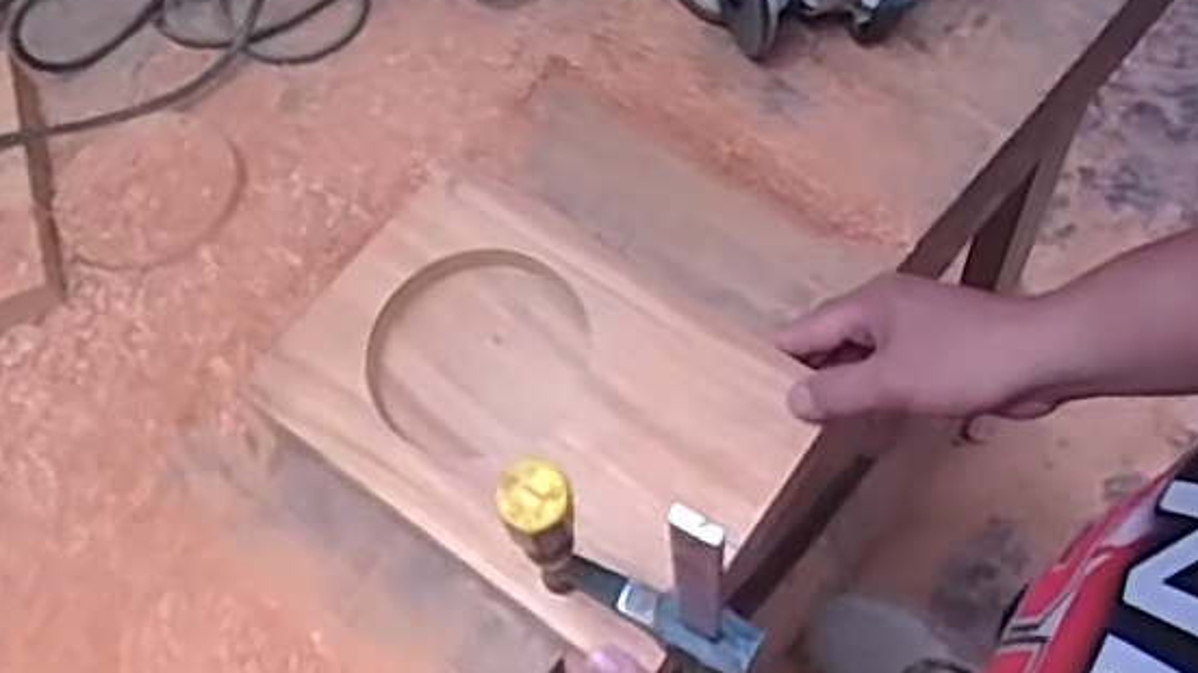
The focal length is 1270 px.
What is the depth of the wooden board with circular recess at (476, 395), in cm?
63.2
